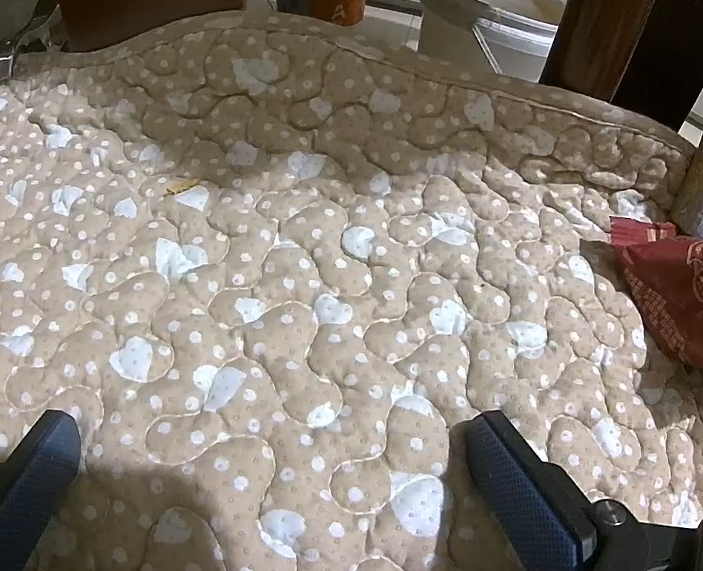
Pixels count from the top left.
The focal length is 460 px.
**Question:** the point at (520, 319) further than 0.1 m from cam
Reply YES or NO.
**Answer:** YES

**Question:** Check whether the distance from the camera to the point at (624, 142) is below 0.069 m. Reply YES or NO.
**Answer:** NO

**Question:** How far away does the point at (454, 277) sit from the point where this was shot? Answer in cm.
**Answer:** about 14 cm

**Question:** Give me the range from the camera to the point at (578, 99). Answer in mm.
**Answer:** about 149 mm

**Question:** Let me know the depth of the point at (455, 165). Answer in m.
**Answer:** about 0.17 m

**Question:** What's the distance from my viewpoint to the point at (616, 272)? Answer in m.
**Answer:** about 0.16 m

